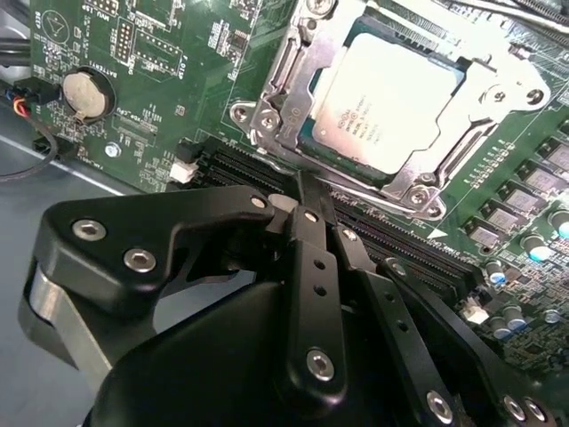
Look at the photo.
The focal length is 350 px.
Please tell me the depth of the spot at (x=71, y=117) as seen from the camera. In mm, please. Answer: 168 mm.
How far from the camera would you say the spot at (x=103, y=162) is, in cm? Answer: 18 cm.
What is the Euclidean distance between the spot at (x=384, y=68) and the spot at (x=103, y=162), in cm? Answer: 14 cm.
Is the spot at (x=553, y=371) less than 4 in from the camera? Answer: No.
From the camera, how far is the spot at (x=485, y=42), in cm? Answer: 12 cm.
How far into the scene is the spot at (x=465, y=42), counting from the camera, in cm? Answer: 12 cm.
